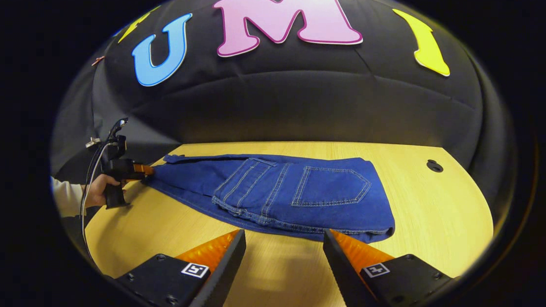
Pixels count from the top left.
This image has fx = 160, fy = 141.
Q: Does the jeans at (279, 191) appear deeper in the image than the surface at (362, 249)? Answer in JSON.
A: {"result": true}
Q: how far between the jeans at (279, 191) and the surface at (198, 194)
I need it in centimeters. Round it. Answer in JSON.
A: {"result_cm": 18}
Q: Find the distance between the surface at (272, 193) and the camera. I need it in centimeters. Round it. Answer in JSON.
A: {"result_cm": 26}
